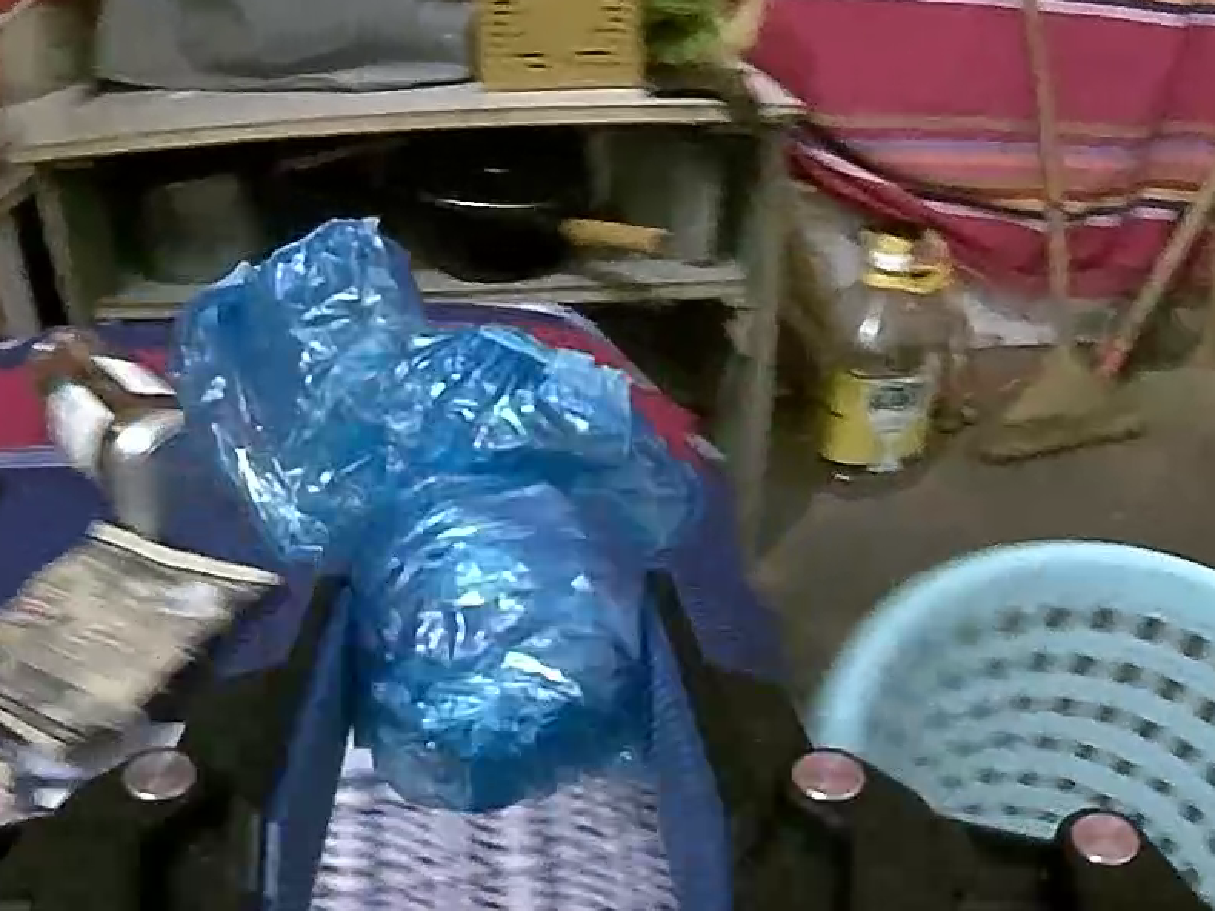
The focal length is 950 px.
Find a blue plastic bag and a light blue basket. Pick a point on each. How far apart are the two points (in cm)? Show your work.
Blue plastic bag: pixel (488, 490), depth ≈ 12.7 cm
Light blue basket: pixel (1035, 684), depth ≈ 34.0 cm
Offset in the image plane ≈ 26.6 cm
Depth offset = 34.0 - 12.7 = 21.3 cm
Total distance = √(offset in the image plane² + depth offset²) = √(26.6² + 21.3²) = 34.1 cm
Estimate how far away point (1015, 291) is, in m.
1.321
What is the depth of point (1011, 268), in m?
1.308
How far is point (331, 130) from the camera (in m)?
0.843
